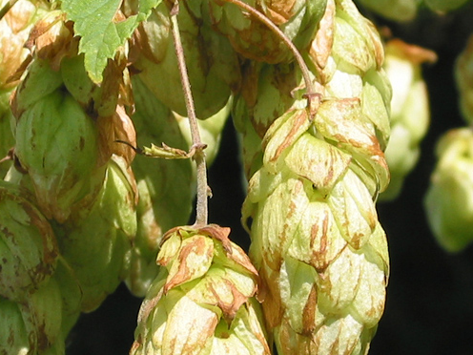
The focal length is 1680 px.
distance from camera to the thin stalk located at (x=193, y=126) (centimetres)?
19.4 centimetres

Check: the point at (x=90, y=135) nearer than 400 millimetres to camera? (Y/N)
Y

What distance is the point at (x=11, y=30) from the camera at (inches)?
8.2 inches

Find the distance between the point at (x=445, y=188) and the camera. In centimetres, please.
29.7 centimetres

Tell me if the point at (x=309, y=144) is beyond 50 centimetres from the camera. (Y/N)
N

